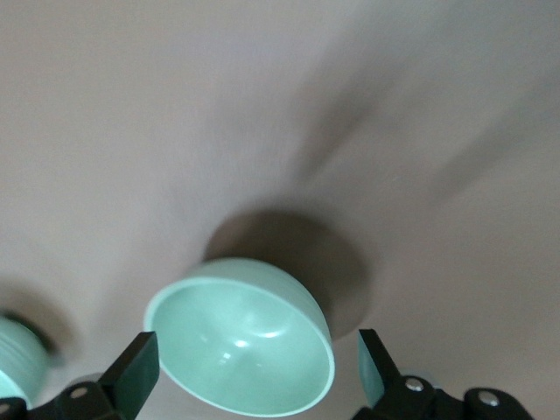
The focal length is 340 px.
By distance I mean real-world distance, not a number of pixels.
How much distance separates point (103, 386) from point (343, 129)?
168mm

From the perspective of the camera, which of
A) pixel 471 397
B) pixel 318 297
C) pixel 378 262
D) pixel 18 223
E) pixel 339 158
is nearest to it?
pixel 471 397

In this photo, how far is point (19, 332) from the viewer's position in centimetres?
35.9

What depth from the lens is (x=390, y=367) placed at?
4.57 inches

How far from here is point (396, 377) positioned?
0.112 meters

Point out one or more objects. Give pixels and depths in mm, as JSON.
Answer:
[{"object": "green bowl", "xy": [240, 336], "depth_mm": 285}]

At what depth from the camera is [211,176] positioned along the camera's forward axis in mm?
233

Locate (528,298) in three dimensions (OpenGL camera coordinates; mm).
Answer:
(166, -59, -226)

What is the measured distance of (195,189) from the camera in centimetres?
24.0

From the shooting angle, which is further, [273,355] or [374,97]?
[273,355]

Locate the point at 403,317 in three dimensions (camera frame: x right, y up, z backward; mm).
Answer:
(92, -80, -255)

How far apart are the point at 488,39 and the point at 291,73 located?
0.329ft

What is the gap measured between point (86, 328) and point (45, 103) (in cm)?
23.0

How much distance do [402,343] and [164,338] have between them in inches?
7.20

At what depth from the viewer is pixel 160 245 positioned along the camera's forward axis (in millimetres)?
271

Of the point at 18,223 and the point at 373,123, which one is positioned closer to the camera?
the point at 373,123

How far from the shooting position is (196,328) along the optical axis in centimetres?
27.0

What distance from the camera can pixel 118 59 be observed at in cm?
20.8
